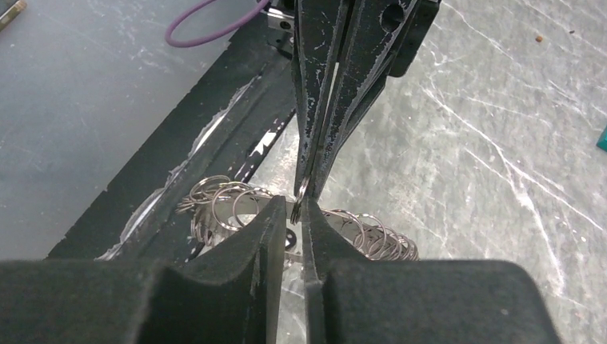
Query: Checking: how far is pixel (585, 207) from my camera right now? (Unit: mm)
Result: 355 millimeters
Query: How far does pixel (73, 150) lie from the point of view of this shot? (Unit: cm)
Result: 36.7 centimeters
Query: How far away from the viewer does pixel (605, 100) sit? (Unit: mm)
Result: 414 millimeters
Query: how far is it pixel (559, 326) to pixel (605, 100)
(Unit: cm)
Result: 28.5 centimeters
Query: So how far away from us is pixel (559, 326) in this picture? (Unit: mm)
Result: 307 millimeters
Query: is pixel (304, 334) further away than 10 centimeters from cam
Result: yes
